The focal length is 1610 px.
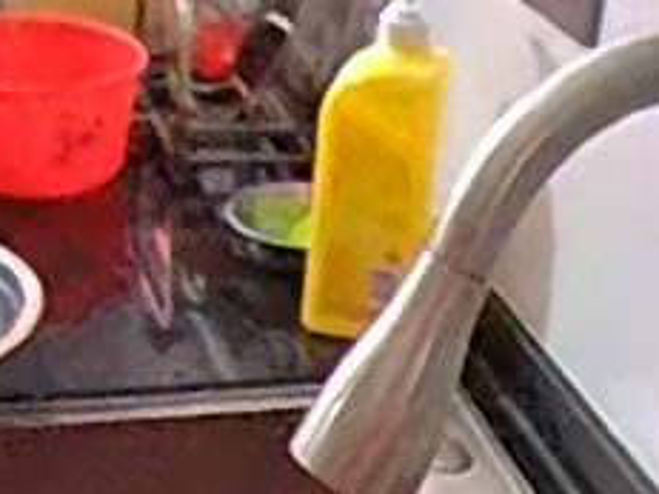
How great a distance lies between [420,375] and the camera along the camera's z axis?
0.599 meters

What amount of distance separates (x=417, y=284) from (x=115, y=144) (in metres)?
0.822

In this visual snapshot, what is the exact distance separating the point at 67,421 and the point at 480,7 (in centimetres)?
40.5

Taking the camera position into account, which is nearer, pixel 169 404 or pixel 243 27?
pixel 169 404

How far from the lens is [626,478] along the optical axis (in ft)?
3.801

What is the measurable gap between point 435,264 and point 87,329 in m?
0.798

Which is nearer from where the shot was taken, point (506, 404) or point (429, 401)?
point (429, 401)

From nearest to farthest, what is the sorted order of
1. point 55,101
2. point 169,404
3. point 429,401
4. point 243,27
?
point 429,401 → point 169,404 → point 55,101 → point 243,27

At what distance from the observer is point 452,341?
0.598m

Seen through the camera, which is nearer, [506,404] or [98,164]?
[506,404]

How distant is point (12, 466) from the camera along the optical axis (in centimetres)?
105.3

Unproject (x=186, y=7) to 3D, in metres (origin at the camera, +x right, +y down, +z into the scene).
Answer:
(-0.130, -0.218, 1.471)

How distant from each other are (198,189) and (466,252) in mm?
985

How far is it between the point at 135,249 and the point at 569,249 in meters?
0.639

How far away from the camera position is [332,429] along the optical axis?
23.67 inches

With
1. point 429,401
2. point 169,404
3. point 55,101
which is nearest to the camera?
point 429,401

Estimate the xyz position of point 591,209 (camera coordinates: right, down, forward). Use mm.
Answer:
(172, -24, 1054)

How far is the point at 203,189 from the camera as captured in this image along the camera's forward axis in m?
1.553

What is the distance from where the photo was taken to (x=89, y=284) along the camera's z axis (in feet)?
5.361

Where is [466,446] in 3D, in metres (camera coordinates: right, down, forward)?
(0.089, 0.129, 1.039)

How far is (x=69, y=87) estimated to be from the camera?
1321 mm

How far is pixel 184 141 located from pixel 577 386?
20.91 inches

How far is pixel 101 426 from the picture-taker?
1073 mm
